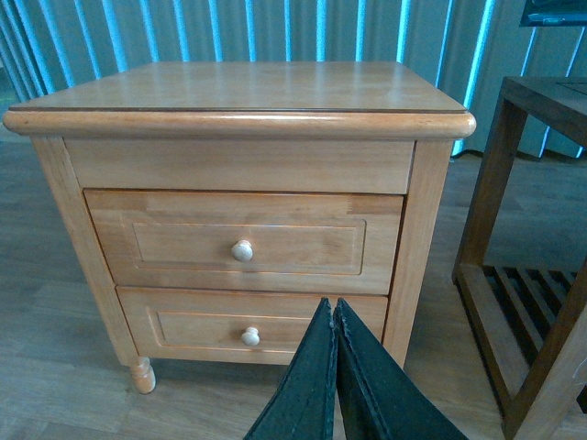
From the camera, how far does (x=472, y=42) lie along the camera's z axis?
119.7 cm

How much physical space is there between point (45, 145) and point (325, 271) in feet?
1.135

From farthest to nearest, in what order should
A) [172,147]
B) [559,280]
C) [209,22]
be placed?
1. [209,22]
2. [559,280]
3. [172,147]

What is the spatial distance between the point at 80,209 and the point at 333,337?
0.439 meters

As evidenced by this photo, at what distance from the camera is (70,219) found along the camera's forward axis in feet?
1.442

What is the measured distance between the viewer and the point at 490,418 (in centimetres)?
57.0

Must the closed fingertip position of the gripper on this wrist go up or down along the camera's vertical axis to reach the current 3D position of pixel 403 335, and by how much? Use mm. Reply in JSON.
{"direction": "down", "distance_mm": 131}

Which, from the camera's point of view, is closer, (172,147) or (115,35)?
(172,147)

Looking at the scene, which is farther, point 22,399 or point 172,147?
point 22,399

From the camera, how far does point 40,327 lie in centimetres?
75.3

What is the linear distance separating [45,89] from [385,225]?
1.841m

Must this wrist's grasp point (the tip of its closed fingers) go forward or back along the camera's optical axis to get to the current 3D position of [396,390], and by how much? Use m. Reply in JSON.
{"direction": "back", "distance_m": 0.035}

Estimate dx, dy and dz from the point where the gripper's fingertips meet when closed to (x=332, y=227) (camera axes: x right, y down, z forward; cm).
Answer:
(3.6, -1.9, 32.1)

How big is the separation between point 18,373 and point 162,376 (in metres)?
0.269

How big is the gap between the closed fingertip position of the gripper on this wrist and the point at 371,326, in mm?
425

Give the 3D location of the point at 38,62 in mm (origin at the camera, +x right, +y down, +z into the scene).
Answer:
(-1108, -703, 1569)

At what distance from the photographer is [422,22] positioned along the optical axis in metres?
1.213

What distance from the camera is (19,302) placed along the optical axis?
818 millimetres

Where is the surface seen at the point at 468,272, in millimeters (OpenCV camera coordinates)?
(382, 106, 799)

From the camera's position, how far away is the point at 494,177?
27.76 inches

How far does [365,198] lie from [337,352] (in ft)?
1.089

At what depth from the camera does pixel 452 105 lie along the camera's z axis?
0.363 m

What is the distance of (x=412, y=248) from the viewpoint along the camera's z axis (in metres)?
0.427

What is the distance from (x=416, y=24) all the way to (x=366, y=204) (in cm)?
109.8

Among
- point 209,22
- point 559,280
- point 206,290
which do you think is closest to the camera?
point 206,290

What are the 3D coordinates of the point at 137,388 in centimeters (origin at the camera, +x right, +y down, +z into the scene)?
(-27.3, 28.4, 62.9)

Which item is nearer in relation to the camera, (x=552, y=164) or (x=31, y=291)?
(x=31, y=291)
